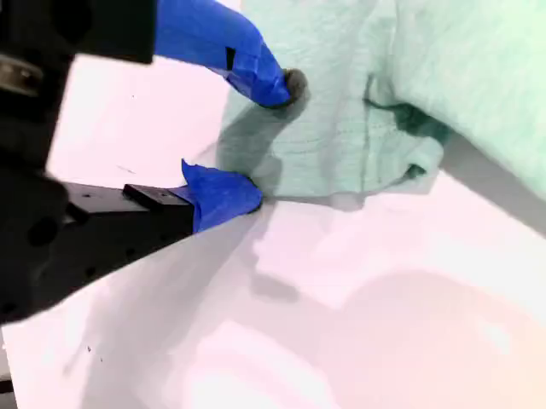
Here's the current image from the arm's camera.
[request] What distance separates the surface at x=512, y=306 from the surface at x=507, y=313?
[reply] 2 millimetres
